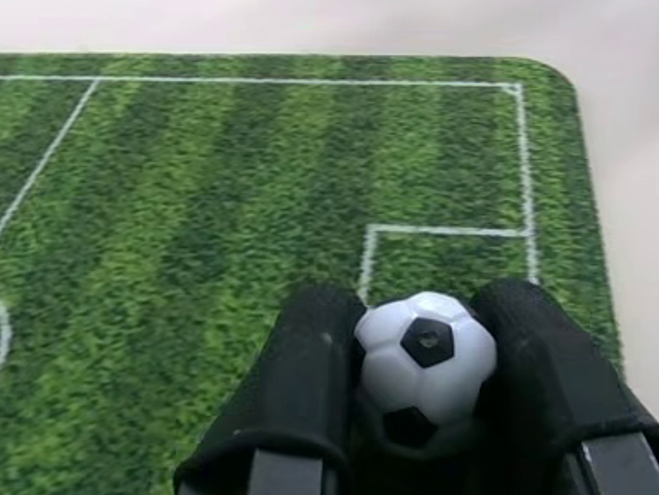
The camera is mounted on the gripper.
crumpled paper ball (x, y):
no crumpled paper ball in this image
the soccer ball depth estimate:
80 mm
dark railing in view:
no
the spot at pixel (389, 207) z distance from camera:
135 mm
